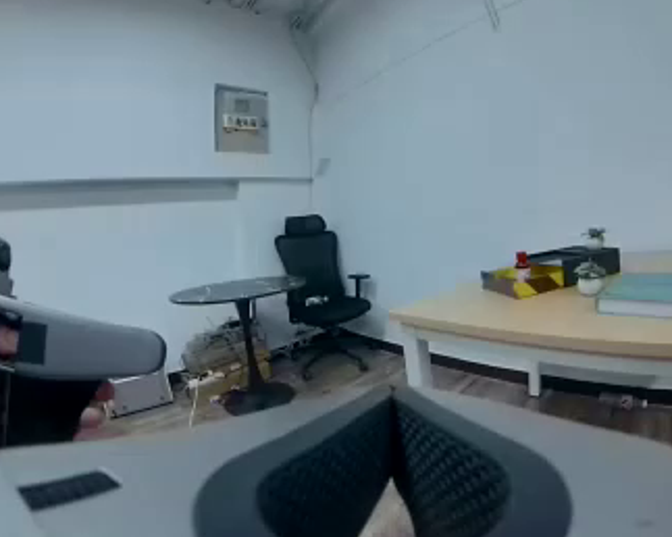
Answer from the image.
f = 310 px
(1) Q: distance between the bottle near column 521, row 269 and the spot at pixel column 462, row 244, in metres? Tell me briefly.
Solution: Roughly 0.98 m.
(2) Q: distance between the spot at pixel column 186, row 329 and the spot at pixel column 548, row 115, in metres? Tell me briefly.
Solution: Roughly 2.75 m.
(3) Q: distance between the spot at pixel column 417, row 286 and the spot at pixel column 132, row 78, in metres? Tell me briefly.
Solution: Roughly 2.58 m.
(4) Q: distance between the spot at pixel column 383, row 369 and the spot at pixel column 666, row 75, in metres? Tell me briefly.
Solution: Roughly 2.37 m.
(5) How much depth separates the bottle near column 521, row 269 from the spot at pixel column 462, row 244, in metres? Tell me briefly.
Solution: Around 0.95 m, I think.
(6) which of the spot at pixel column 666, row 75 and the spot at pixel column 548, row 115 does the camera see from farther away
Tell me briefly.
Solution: The spot at pixel column 548, row 115, it's more distant.
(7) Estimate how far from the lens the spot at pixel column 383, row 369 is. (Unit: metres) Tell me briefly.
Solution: It's 2.21 m away.
